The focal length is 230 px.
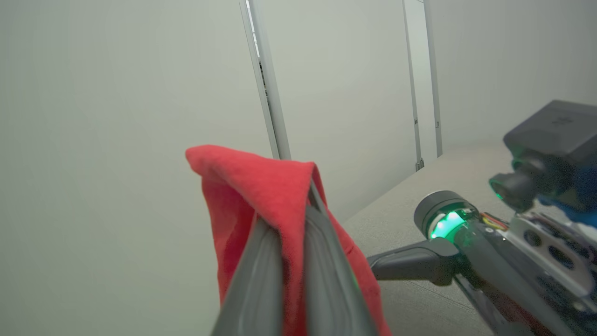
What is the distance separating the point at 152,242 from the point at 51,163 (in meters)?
0.273

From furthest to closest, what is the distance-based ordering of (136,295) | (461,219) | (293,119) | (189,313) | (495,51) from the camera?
1. (495,51)
2. (293,119)
3. (189,313)
4. (136,295)
5. (461,219)

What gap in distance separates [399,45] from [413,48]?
94 mm

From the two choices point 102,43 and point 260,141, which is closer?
point 102,43

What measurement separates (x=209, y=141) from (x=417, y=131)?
1.253m

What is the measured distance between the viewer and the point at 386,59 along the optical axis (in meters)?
1.130

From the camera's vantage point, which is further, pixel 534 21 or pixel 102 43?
pixel 534 21

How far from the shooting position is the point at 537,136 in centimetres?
8.3

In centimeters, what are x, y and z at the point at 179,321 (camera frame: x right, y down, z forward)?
(-32.9, 44.8, 61.4)

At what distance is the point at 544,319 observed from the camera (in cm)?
8.9

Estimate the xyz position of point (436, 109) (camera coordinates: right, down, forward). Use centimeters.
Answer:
(76.6, -28.3, 125.0)

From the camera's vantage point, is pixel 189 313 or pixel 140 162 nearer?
pixel 140 162

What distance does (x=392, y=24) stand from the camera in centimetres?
113.3

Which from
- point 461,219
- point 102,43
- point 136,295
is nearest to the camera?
point 461,219

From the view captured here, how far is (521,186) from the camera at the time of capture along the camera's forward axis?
8.8 centimetres

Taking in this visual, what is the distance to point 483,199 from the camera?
0.591 meters

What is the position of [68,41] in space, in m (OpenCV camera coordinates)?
(-0.475, -0.247, 0.442)

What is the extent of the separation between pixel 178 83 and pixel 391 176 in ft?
3.692

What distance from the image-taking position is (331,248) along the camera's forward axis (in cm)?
6.6

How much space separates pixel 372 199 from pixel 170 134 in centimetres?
97.2

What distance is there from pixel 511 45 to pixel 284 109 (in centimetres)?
101.3

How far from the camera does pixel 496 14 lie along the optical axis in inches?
36.01

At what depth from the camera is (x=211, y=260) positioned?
26.17 inches
